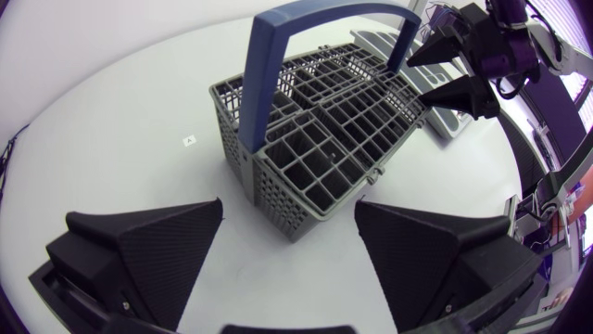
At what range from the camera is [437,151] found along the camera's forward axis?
34.0 cm

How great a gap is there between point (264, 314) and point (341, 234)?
0.432 feet

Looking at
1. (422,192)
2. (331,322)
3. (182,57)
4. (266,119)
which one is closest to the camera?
(266,119)

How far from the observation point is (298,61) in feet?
0.713

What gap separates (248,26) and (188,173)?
455 millimetres

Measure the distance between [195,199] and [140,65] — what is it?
1.208ft

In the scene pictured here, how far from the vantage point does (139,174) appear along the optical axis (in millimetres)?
237

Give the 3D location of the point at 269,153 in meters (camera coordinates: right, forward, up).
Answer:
(-0.013, 0.151, -0.002)

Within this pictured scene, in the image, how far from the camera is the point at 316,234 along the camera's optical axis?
0.233 m

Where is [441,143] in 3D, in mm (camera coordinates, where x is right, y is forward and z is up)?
(323, 357, 17)

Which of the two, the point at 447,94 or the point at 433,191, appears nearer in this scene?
the point at 447,94

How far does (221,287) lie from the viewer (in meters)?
0.184

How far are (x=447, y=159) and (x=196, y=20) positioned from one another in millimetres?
711

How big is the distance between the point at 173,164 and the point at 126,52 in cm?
41.9

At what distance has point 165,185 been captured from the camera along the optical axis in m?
0.237

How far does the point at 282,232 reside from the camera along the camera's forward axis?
0.224 meters

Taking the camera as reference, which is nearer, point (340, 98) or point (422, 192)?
point (340, 98)

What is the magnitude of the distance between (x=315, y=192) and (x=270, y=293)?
0.138 meters

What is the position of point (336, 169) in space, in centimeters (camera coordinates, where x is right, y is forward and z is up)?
(3.5, 14.5, -1.3)

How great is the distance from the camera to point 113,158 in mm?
241

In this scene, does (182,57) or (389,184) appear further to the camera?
(182,57)

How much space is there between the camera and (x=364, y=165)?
15.2cm

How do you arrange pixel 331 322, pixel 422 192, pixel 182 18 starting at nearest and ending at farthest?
pixel 331 322 → pixel 422 192 → pixel 182 18
